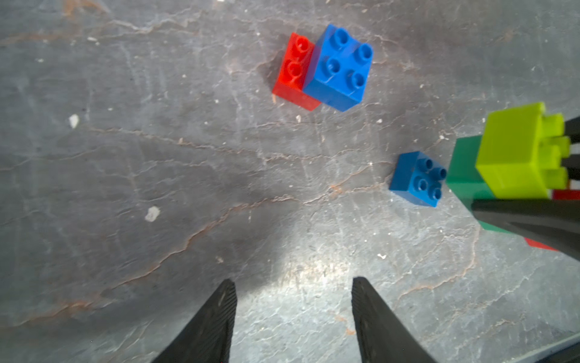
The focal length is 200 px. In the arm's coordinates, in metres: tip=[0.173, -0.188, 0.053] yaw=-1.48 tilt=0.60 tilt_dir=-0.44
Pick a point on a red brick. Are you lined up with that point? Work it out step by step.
Red brick: at (293, 68)
Where the gripper would land if it went straight down: (270, 258)
Error right in the image ≈ 0.009 m
Error up in the image ≈ 0.113 m
Image right, in the arm's axes = (cos(yaw), sin(yaw)) = (cos(-1.48), sin(-1.48)) = (0.091, -0.996)
Image up, in the arm's axes = (-sin(yaw), cos(yaw)) = (0.996, 0.091)
Move = error right × image right + error up × image up = 0.009 × (0.091, -0.996) + 0.113 × (0.996, 0.091) = (0.113, 0.001) m
Goal = tip + move = (0.173, -0.188) + (0.113, 0.001) = (0.286, -0.187) m
Distance to move = √(0.113² + 0.001²) = 0.113 m
Lined up (within 0.02 m)? 0.113 ≥ 0.02, so no
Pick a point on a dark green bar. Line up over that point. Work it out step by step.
Dark green bar: at (464, 176)
Where the gripper would land if it went straight down: (270, 258)
Error right in the image ≈ 0.107 m
Error up in the image ≈ 0.052 m
Image right, in the arm's axes = (cos(yaw), sin(yaw)) = (cos(-1.48), sin(-1.48)) = (0.091, -0.996)
Image up, in the arm's axes = (-sin(yaw), cos(yaw)) = (0.996, 0.091)
Move = error right × image right + error up × image up = 0.107 × (0.091, -0.996) + 0.052 × (0.996, 0.091) = (0.062, -0.102) m
Goal = tip + move = (0.173, -0.188) + (0.062, -0.102) = (0.235, -0.290) m
Distance to move = √(0.062² + (-0.102)²) = 0.119 m
Lined up before moving (within 0.02 m)? 0.119 ≥ 0.02, so no
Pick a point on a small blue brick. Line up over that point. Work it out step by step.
Small blue brick: at (417, 179)
Where the gripper would land if it went straight down: (270, 258)
Error right in the image ≈ 0.110 m
Error up in the image ≈ 0.050 m
Image right, in the arm's axes = (cos(yaw), sin(yaw)) = (cos(-1.48), sin(-1.48)) = (0.091, -0.996)
Image up, in the arm's axes = (-sin(yaw), cos(yaw)) = (0.996, 0.091)
Move = error right × image right + error up × image up = 0.110 × (0.091, -0.996) + 0.050 × (0.996, 0.091) = (0.060, -0.105) m
Goal = tip + move = (0.173, -0.188) + (0.060, -0.105) = (0.233, -0.293) m
Distance to move = √(0.060² + (-0.105)²) = 0.121 m
Lined up before moving (within 0.02 m)? 0.121 ≥ 0.02, so no
